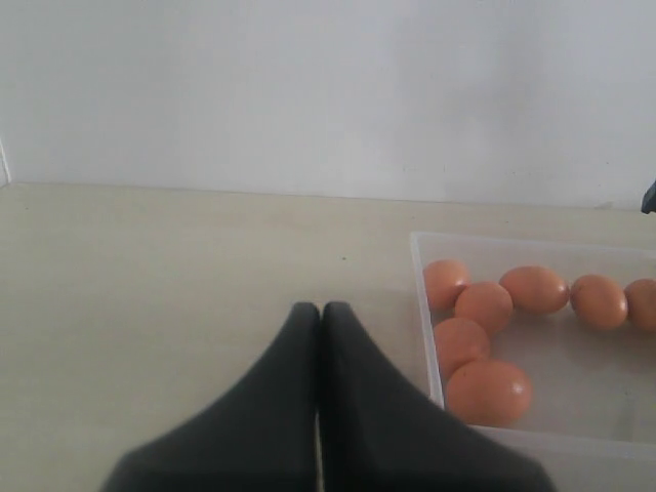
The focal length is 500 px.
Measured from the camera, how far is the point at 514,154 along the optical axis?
2.175 ft

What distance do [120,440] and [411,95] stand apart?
484 millimetres

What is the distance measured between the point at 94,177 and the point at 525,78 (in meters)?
0.593

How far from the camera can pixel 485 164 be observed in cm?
67.3

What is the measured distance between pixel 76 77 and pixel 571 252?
0.614 meters

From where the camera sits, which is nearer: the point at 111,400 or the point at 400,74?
the point at 111,400

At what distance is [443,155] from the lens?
2.199 feet

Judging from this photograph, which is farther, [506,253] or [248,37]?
[248,37]

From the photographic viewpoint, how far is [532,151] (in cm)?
65.8

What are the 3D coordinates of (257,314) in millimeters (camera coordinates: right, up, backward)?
(-62, -83, -459)

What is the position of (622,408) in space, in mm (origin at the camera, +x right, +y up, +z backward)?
(213, -133, -367)

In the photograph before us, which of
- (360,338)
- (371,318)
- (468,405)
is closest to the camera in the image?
(360,338)

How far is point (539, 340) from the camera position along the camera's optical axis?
1.404ft

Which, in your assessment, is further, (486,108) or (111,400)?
(486,108)

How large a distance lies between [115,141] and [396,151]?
1.258 ft

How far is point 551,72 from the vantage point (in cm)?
59.9

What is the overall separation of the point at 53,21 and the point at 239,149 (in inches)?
10.37

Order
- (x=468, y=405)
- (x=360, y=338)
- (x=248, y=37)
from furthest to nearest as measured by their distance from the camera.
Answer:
(x=248, y=37) > (x=468, y=405) > (x=360, y=338)

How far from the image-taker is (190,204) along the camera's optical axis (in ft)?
2.222

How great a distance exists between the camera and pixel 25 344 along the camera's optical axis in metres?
0.421

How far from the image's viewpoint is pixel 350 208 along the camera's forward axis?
2.223 feet

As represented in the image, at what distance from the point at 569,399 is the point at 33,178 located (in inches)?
28.79

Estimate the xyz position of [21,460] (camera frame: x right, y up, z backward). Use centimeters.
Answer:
(-19.8, -15.4, -32.9)
